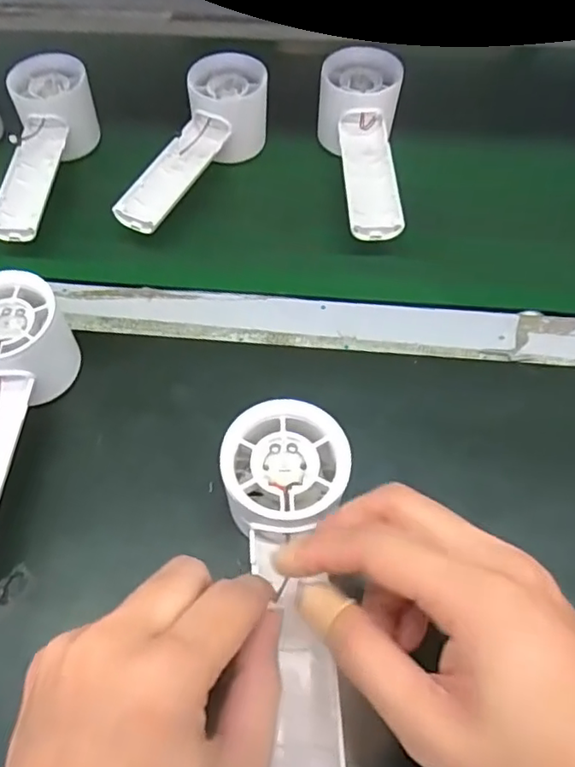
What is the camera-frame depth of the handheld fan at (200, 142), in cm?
41.8
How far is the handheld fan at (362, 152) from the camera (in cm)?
41.4
